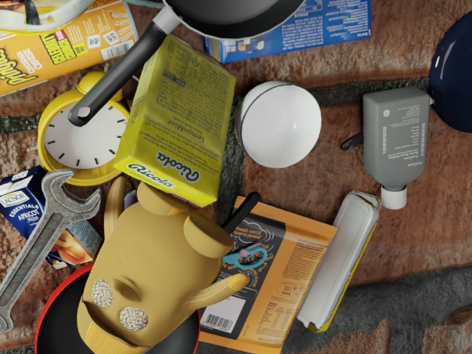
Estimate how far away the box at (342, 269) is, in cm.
104.9
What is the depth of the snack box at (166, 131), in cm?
83.7
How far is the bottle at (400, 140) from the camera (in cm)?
102.3
